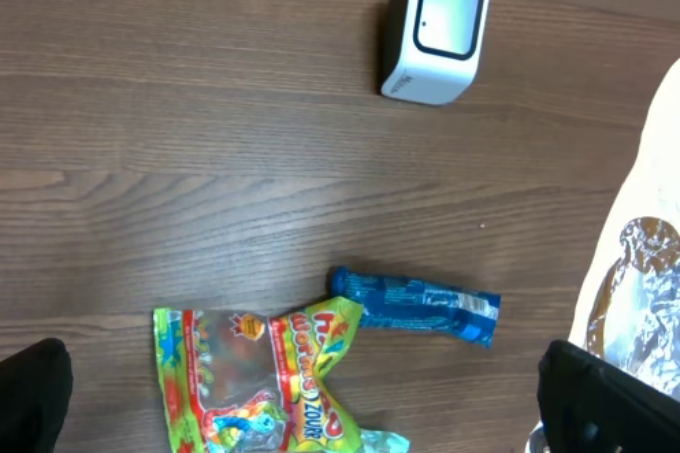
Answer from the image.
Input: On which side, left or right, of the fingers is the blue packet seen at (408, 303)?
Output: right
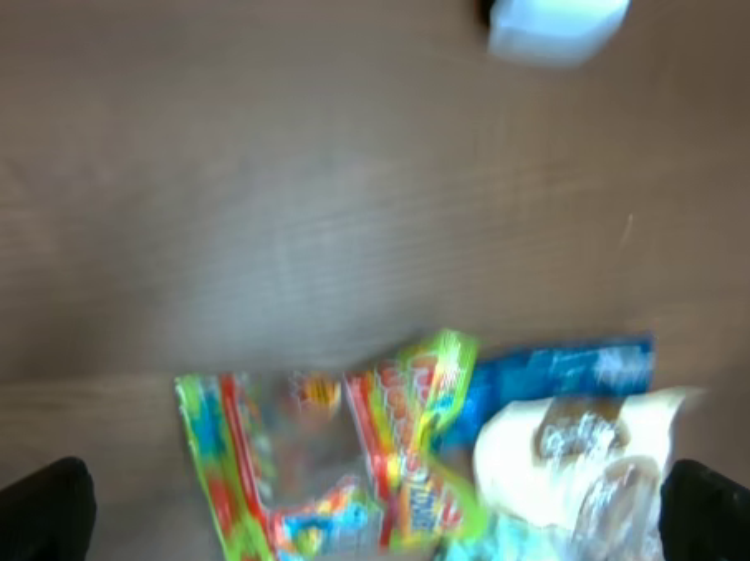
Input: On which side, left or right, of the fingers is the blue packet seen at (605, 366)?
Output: right
